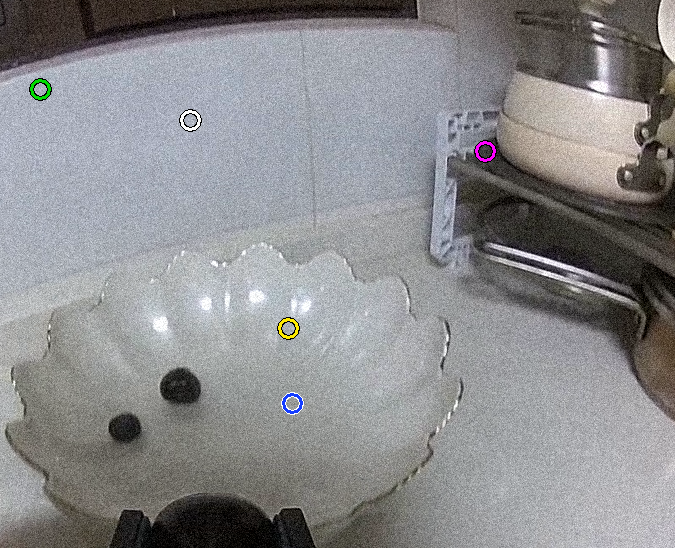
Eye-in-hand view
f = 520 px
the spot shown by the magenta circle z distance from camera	0.488 metres
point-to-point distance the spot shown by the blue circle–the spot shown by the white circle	0.252 metres
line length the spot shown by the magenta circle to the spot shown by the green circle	0.394 metres
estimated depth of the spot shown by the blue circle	0.360 metres
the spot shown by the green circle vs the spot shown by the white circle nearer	The spot shown by the green circle
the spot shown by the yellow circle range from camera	0.413 metres
